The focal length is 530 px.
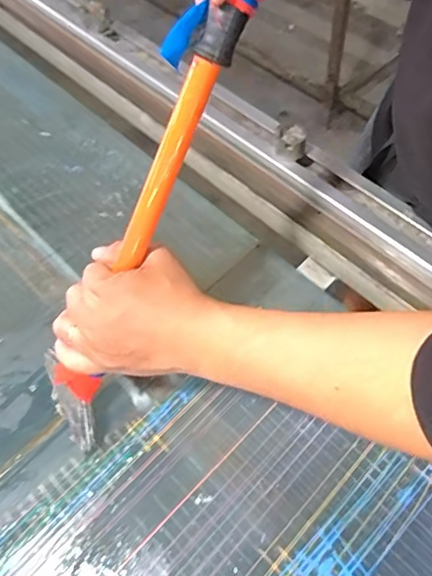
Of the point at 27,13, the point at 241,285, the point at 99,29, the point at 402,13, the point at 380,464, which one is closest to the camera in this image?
the point at 380,464

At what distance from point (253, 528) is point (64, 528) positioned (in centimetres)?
14.8

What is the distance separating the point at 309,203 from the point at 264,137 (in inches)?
4.67

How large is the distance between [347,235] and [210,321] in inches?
9.38

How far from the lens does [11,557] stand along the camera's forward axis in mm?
436

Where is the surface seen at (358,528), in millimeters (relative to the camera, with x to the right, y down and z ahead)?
(111, 184, 425)

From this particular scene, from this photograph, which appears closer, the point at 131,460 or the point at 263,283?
the point at 131,460

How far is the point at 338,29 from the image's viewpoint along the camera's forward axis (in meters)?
1.43

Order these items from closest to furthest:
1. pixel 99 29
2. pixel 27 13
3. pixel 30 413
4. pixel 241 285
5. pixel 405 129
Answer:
pixel 405 129
pixel 30 413
pixel 241 285
pixel 99 29
pixel 27 13

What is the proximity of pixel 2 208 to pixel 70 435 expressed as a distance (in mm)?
280

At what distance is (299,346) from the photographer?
33.4 cm

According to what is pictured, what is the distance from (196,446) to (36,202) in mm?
333

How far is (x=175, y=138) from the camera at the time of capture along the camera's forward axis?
0.37 meters

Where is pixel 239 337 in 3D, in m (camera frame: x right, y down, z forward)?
(0.016, 0.033, 0.361)

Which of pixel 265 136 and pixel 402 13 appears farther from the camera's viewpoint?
pixel 402 13

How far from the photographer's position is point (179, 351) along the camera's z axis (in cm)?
38.8

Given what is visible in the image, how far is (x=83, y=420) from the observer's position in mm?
464

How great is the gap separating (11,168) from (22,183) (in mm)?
33

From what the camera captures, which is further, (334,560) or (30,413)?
(30,413)

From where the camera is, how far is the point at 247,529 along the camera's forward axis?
1.408 feet

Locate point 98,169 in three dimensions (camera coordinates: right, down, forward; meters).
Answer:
(-0.138, -0.141, 0.631)

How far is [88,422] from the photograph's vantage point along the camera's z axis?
462mm

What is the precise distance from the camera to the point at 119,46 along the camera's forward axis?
730mm
